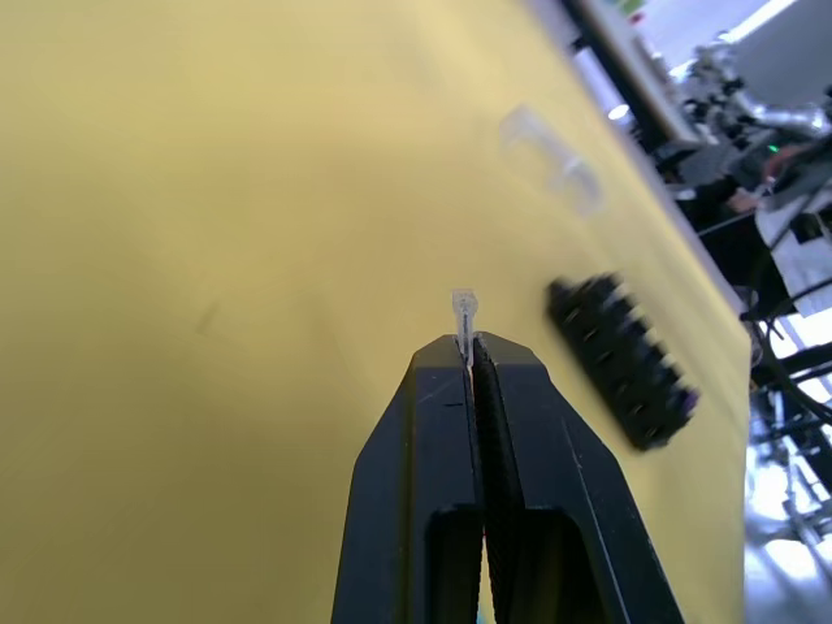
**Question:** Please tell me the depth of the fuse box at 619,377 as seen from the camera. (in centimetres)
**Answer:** About 26.8 centimetres

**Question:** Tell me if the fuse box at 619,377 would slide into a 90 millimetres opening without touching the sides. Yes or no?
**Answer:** Yes

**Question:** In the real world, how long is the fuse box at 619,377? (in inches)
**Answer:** About 3.7 inches

